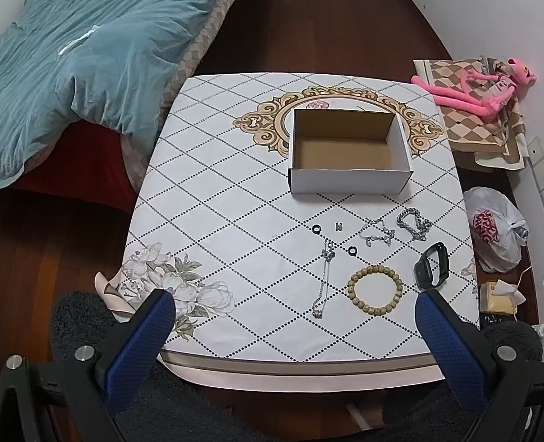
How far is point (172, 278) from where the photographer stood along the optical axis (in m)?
0.42

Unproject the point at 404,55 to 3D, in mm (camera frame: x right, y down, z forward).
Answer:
(715, -901, 1287)

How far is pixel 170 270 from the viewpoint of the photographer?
16.70 inches

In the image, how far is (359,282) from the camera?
0.40 meters

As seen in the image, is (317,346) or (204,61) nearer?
(317,346)

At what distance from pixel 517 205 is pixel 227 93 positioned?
3.388ft

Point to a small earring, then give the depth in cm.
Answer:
[337,226], 43.0 cm

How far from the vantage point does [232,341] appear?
376 mm

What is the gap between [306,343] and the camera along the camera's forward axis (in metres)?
0.37

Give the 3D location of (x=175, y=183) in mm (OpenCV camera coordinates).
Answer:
(-169, -64, 488)

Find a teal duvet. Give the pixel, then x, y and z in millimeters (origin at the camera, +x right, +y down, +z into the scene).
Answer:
(77, 49), at (-416, -346, 430)

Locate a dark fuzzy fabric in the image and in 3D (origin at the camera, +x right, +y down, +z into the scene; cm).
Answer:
(220, 430), at (-7.0, 26.4, 29.5)

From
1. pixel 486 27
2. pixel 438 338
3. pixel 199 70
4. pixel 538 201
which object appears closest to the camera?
pixel 438 338

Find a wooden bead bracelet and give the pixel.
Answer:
(375, 289)

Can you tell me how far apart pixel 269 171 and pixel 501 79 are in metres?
0.92

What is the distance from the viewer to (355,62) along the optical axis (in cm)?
126.3

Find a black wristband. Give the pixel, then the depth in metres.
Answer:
[432, 266], 0.395 metres

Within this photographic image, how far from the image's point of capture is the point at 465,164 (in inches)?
31.87

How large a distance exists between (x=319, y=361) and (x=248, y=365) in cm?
9.5

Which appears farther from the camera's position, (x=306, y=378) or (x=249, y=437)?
(x=306, y=378)

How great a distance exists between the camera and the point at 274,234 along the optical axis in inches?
17.19

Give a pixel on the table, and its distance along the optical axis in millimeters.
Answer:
[220,216], 456 millimeters

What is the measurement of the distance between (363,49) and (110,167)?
137.0 centimetres
